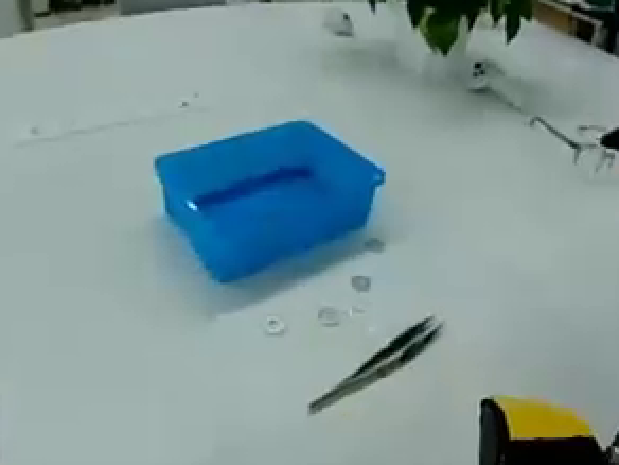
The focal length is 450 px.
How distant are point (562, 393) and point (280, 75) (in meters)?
0.581

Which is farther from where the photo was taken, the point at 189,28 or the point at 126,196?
the point at 189,28

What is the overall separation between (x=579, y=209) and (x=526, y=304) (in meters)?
0.203

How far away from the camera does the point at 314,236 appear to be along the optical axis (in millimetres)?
363

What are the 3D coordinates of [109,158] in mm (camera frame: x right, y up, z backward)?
(-215, 78, -444)

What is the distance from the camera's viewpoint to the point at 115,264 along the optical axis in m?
0.331

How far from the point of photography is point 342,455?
0.241 meters

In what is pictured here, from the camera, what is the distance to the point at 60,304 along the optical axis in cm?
29.2

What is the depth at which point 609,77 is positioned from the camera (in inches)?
39.21

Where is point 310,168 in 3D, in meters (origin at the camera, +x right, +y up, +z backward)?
(0.002, 0.064, -0.454)

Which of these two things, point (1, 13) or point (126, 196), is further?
point (1, 13)

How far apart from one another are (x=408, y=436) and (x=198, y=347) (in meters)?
0.148

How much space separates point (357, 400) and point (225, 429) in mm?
83

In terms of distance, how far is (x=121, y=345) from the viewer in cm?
27.7

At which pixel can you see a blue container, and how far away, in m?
(270, 194), 0.420 m

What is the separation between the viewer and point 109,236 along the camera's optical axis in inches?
13.90

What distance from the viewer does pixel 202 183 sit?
15.44 inches

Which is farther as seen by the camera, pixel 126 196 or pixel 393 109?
pixel 393 109
